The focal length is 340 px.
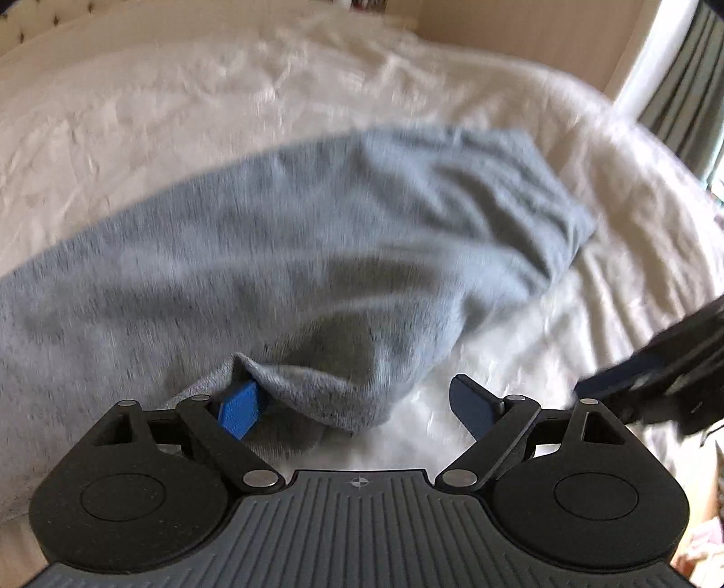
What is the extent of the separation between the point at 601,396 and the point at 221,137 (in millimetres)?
337

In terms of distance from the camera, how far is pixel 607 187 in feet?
1.044

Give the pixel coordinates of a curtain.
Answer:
(679, 91)

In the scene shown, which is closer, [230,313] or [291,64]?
[230,313]

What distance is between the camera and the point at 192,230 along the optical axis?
18.2 centimetres

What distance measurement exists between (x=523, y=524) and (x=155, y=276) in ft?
0.620

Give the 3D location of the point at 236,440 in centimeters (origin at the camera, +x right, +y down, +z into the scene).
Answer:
(-3.0, 3.4, 7.4)

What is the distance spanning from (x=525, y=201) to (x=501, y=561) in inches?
11.38

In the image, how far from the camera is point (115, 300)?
0.478 ft

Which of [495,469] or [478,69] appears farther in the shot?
[478,69]

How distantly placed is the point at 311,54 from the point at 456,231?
0.464 meters

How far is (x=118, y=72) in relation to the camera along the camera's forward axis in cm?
36.5

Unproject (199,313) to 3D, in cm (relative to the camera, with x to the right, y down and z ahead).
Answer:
(-7.8, 0.5, 15.0)

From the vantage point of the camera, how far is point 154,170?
219mm

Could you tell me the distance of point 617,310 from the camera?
24.3cm

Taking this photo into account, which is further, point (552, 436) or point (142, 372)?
point (142, 372)

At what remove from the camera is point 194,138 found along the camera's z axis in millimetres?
255

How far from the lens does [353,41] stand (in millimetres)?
532
